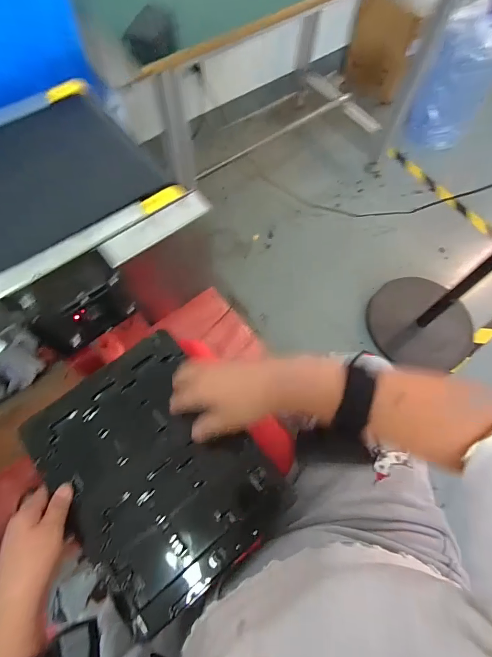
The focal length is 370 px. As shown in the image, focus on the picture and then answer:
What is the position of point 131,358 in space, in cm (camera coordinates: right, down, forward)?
(-15.0, 4.0, 48.1)

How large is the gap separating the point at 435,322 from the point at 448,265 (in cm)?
45.0

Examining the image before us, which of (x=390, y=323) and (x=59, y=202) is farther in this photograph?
(x=390, y=323)

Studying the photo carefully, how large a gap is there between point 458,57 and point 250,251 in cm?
96.5

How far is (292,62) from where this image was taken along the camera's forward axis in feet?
4.91

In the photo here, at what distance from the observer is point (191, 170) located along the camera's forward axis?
0.80 meters

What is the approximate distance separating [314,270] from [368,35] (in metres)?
1.15

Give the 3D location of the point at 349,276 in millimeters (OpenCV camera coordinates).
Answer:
(396, -201, 1410)

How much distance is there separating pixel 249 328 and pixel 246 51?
966 millimetres

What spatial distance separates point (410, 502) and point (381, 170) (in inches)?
55.96

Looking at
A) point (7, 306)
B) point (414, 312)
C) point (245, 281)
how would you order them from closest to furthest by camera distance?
point (7, 306) → point (414, 312) → point (245, 281)

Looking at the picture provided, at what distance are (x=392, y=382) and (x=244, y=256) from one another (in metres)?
1.05

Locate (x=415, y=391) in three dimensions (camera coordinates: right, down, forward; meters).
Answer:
(0.138, 0.051, 0.297)

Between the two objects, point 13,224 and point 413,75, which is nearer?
point 13,224

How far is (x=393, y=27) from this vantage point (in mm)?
1563

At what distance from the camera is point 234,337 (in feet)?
3.73

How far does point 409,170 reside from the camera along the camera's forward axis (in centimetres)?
150.6

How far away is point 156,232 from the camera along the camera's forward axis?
15.40 inches

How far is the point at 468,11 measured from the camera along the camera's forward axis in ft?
4.22

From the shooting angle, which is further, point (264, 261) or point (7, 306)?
point (264, 261)

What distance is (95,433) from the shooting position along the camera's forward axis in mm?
460

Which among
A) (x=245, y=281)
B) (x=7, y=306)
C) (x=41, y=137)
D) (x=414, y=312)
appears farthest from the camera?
(x=245, y=281)

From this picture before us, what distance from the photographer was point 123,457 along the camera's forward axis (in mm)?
451
